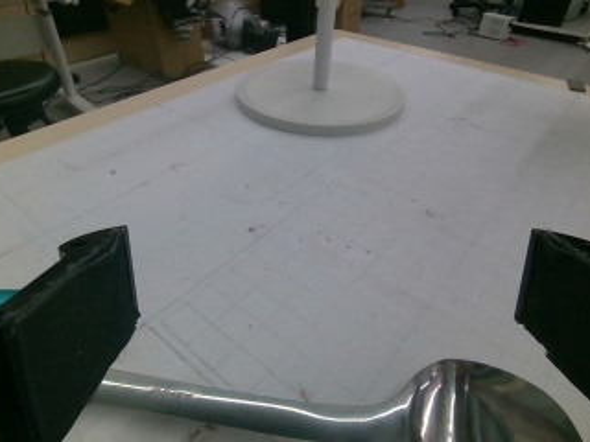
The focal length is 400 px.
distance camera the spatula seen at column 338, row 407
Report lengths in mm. Depth: 205 mm.
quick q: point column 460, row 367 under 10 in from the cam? yes
